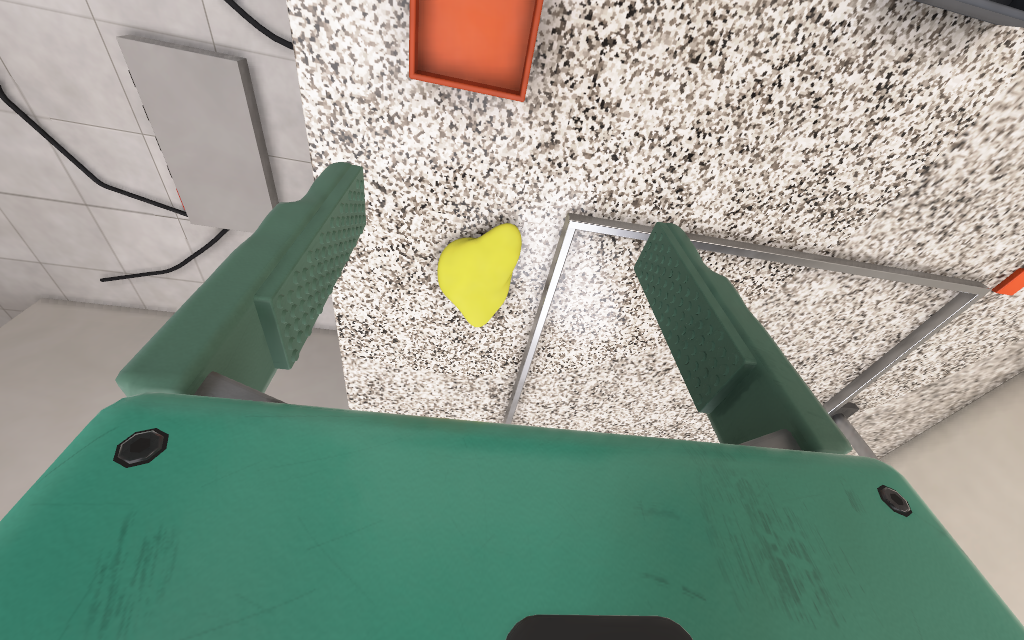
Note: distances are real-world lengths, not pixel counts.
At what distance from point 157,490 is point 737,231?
0.564 m

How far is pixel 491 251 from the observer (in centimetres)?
46.3

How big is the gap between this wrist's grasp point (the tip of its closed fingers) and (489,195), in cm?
32.1

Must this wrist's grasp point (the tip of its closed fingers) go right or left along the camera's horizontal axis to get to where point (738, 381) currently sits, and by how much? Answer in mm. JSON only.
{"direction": "right", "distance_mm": 57}

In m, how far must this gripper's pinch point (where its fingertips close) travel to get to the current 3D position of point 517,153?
0.306

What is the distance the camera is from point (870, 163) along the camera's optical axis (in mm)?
431

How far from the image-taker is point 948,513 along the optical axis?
2.523 ft

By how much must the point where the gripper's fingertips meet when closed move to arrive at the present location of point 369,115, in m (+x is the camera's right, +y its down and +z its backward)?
(-0.143, -0.169, -0.241)

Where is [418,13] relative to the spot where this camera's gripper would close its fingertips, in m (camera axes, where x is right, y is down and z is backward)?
(-0.075, -0.208, -0.163)

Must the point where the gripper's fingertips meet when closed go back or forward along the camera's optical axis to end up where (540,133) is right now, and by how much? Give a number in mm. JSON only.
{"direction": "forward", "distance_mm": 258}

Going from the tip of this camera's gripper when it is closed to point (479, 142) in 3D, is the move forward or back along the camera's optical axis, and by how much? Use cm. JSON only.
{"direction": "forward", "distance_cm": 26.2}

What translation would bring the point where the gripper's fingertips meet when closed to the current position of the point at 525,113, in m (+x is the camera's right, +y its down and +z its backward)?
(0.013, -0.172, -0.244)

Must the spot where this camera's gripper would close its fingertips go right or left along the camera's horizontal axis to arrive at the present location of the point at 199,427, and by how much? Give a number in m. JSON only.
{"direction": "left", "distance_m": 0.035}

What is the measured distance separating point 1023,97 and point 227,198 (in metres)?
1.790

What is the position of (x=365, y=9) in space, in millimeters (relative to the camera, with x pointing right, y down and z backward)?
(-126, -266, -328)

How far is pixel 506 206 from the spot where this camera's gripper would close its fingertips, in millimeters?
326

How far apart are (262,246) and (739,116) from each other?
0.465 meters

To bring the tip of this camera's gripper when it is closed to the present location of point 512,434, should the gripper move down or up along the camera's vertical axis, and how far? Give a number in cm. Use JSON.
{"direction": "down", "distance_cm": 5.1}

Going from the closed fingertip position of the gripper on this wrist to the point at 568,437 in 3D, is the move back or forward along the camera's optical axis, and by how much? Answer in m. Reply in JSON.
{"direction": "back", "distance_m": 0.090}

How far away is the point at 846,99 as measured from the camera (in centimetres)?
38.6
